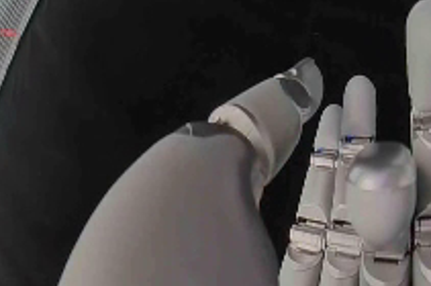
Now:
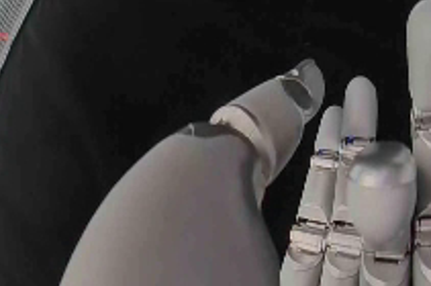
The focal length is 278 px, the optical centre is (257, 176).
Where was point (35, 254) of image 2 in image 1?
[44, 249]
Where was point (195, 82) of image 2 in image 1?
[203, 74]
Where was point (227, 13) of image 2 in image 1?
[235, 4]
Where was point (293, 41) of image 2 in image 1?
[301, 31]
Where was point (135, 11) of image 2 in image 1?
[142, 4]
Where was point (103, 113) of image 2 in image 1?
[111, 106]
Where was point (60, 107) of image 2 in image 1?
[68, 102]
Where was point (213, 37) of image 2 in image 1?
[221, 28]
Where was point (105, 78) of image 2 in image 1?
[112, 72]
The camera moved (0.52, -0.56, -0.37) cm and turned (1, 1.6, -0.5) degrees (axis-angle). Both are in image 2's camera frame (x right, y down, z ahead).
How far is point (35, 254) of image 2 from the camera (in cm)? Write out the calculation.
Match in image 1: (44, 249)
Lens distortion: too large to triangulate
Estimated depth ≈ 66.4 cm
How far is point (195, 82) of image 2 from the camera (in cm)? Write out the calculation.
Match in image 1: (203, 74)
Lens distortion: too large to triangulate
Estimated depth ≈ 63.2 cm
